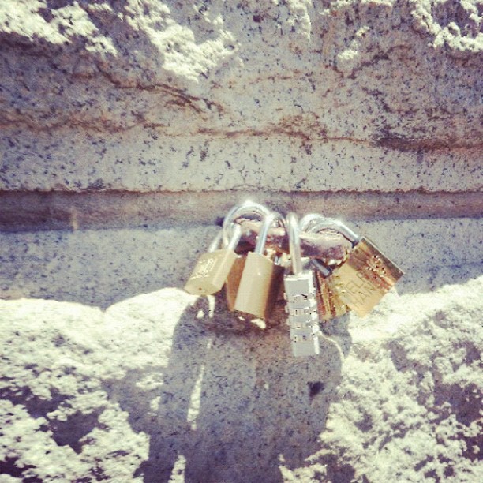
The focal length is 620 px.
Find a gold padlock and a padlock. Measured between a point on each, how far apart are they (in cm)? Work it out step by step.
Gold padlock: pixel (240, 259), depth ≈ 33.4 cm
Padlock: pixel (301, 298), depth ≈ 32.2 cm
Gap across the image ≈ 3.8 cm
Depth gap = 33.4 - 32.2 = 1.2 cm
Total distance = √(gap across the image² + depth gap²) = √(3.8² + 1.2²) = 4.0 cm
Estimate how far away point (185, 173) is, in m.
0.351
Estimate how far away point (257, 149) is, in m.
0.363
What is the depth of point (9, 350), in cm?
29.8
